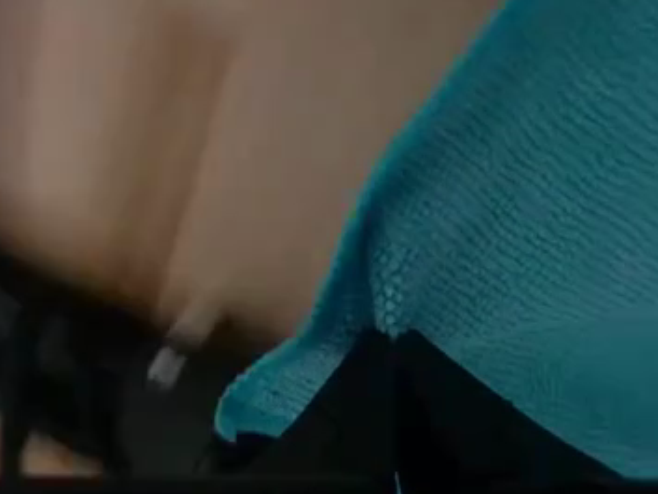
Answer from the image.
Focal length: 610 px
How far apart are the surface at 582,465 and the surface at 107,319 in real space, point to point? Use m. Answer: 0.153 meters
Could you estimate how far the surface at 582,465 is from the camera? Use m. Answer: 0.060 meters
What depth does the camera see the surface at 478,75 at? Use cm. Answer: 11.0 centimeters
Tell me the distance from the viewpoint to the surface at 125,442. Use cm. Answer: 19.2 centimeters
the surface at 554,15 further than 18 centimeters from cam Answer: no
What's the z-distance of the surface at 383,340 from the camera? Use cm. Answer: 9.9 centimeters
